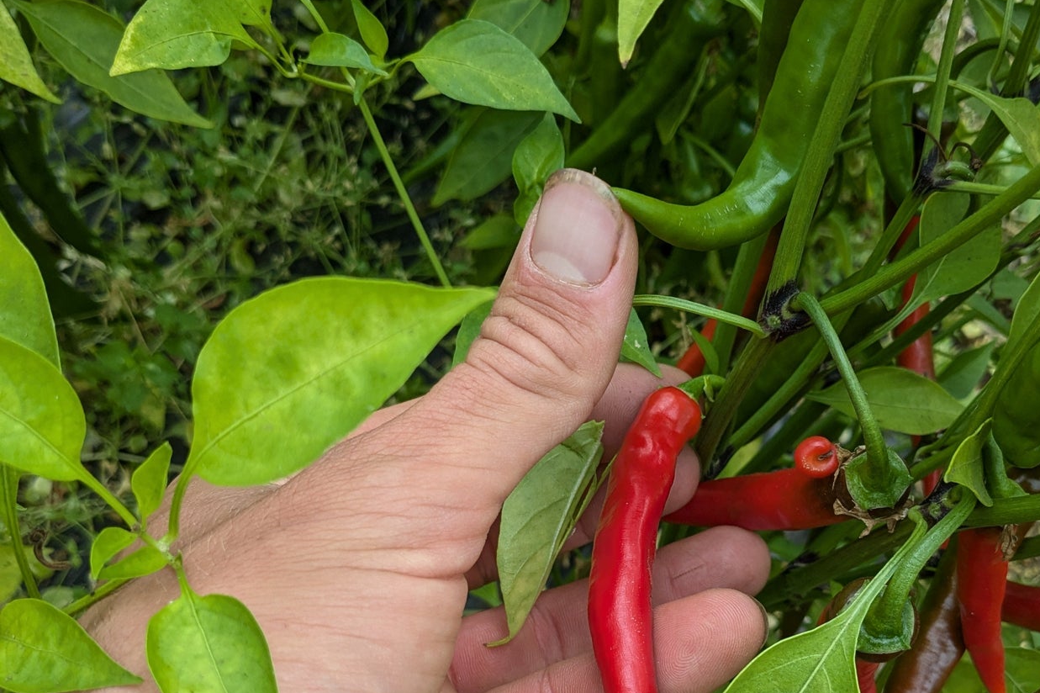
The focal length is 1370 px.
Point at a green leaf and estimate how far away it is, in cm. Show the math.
Pixel: (308, 369)
Opposite edges: (187, 462), (483, 288)
Apparent span = sqrt((483 - 187)^2 + (462 - 288)^2) = 343 px
Physical span ≈ 5.3 cm
Depth = focal length * physical span / apparent span = 1370 * 5.3 / 343 = 21.2 cm
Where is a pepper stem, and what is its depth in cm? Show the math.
Pixel: (876, 457)
Opposite edges: (803, 291), (889, 508)
Apparent span = sqrt((889 - 803)^2 + (508 - 291)^2) = 233 px
Physical span ≈ 4.9 cm
Depth = focal length * physical span / apparent span = 1370 * 4.9 / 233 = 28.8 cm
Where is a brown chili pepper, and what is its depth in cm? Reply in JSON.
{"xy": [916, 685], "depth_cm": 33.6}
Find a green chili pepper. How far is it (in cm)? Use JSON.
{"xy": [903, 63], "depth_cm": 30.4}
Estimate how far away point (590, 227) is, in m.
0.29
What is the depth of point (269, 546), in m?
0.28
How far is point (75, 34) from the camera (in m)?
0.36
